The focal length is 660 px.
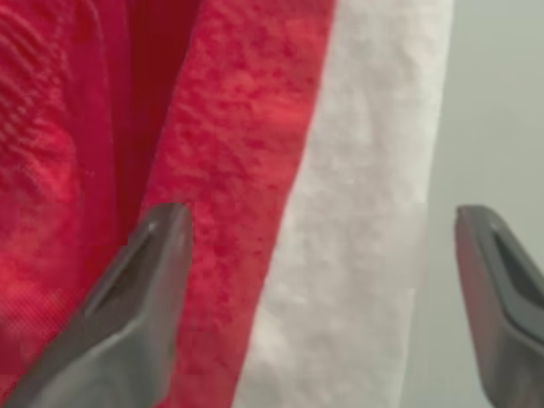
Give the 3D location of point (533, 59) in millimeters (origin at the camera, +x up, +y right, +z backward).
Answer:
(118, 214, -522)

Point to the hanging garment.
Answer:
(194,24)

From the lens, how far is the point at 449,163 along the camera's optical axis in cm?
57.9

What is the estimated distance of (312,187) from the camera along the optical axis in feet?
0.375

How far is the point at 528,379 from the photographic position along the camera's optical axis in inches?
3.09

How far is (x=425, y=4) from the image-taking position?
118 mm

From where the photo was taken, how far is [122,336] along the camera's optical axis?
83mm

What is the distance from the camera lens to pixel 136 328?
85mm

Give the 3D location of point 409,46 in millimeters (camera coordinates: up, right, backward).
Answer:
(29, 25, -117)

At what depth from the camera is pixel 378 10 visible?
11.6 centimetres

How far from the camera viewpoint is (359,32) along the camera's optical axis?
11.6 cm
